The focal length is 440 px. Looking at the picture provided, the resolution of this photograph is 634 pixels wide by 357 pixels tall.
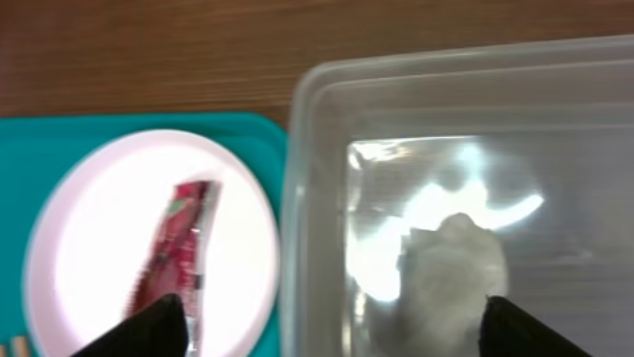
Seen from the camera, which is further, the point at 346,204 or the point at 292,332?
the point at 346,204

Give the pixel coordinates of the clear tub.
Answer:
(307, 108)

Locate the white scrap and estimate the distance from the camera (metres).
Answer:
[451, 275], 0.276 metres

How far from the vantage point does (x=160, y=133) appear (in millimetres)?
316

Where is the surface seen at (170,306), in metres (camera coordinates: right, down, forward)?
(-0.029, 0.026, 0.090)

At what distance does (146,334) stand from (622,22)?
0.350 metres

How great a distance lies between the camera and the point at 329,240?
26.3 centimetres

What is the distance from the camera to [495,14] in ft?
1.017

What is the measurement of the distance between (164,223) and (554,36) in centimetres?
30.8

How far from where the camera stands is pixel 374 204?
293 millimetres

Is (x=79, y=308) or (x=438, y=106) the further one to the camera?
(x=79, y=308)

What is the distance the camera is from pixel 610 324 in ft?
0.828

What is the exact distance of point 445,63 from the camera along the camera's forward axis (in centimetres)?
20.6

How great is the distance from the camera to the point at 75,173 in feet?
1.065

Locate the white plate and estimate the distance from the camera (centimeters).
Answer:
(82, 242), 32.7 centimeters

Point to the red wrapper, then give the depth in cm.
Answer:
(174, 248), 30.7 cm

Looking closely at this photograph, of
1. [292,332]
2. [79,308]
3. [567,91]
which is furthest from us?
[79,308]

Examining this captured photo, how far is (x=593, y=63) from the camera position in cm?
20.0

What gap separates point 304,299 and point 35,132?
11.26 inches

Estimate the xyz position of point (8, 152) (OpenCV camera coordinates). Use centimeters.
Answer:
(-25.7, -2.2, 36.7)

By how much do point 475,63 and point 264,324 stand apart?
0.648 feet
